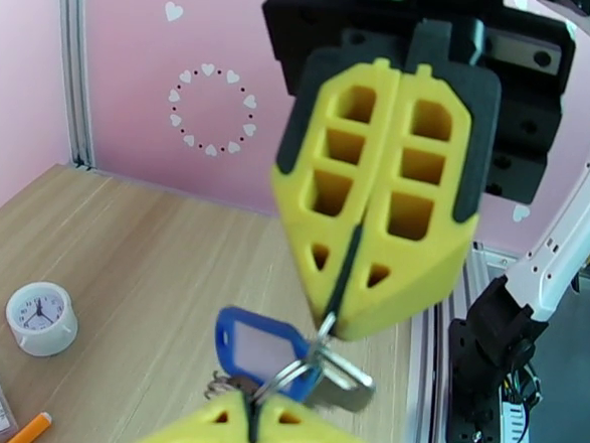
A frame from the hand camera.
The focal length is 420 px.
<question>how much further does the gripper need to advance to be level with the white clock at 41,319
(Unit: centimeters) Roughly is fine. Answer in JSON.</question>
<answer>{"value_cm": 27}</answer>
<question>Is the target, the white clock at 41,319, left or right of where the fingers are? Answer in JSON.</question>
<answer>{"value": "left"}</answer>
